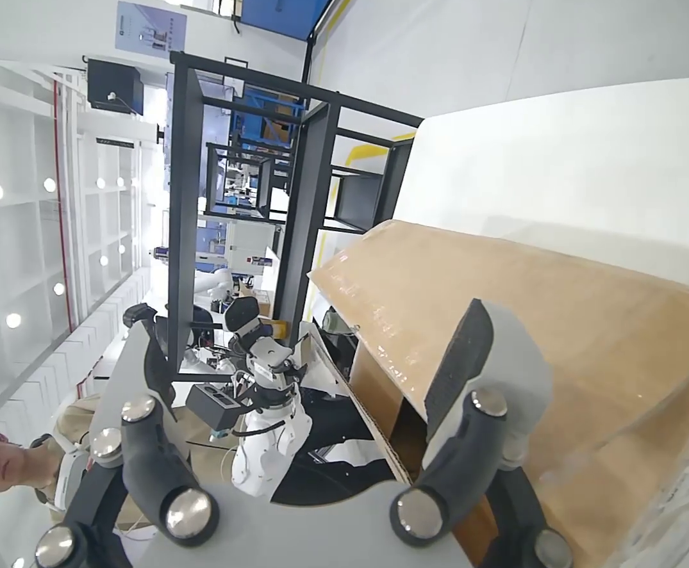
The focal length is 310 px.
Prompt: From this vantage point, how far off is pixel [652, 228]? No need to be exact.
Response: 29 cm

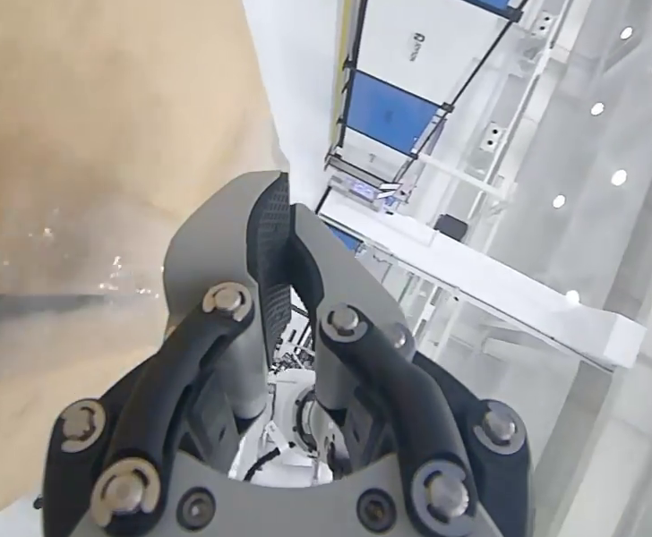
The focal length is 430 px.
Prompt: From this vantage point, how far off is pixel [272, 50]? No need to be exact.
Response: 225 cm

